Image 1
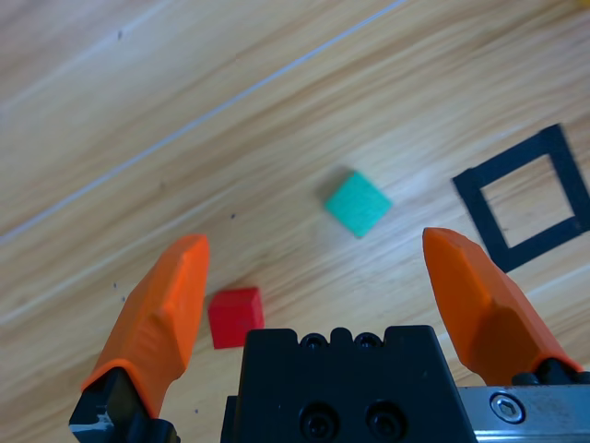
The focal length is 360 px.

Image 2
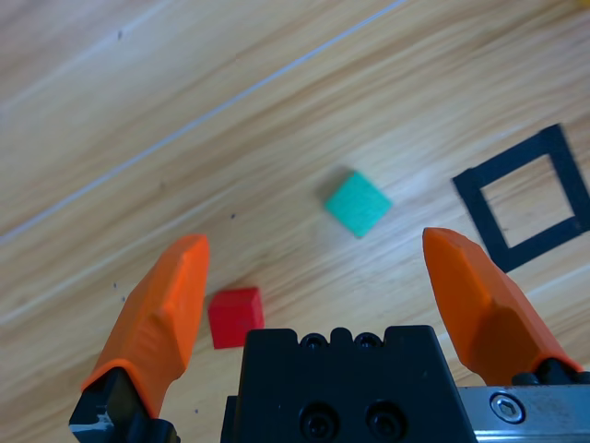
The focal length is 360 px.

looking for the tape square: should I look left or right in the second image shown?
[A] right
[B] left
[A]
